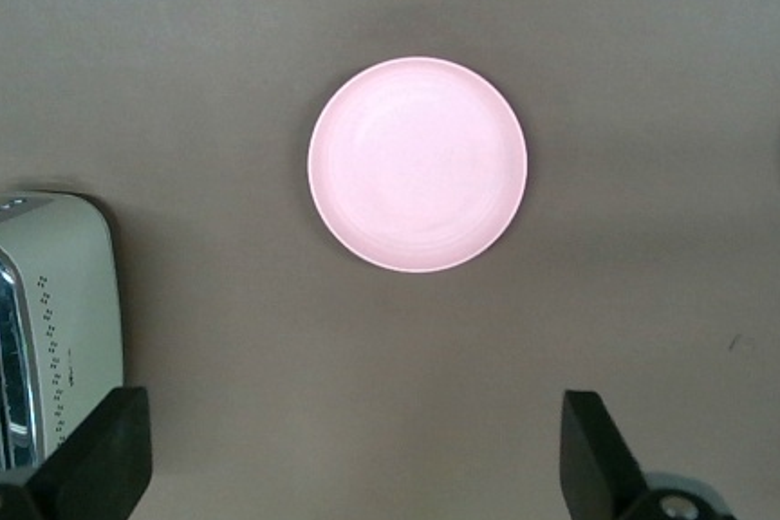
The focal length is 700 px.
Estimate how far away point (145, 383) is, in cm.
69.6
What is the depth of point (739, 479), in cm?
70.9
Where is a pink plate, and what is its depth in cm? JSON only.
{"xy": [419, 163], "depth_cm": 66.0}
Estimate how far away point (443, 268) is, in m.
0.66
